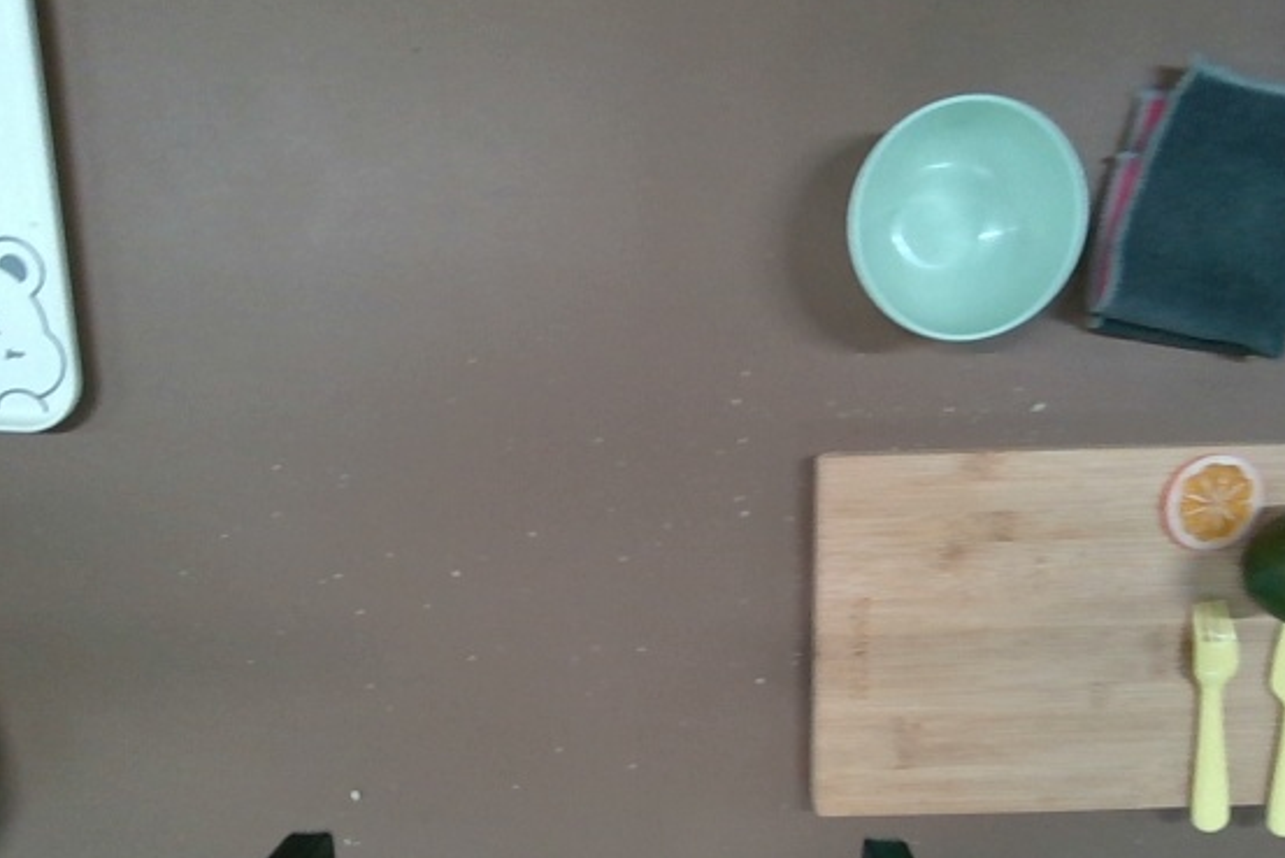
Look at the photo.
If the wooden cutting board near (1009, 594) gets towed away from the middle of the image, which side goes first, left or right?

right

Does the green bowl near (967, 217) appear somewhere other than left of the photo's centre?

yes

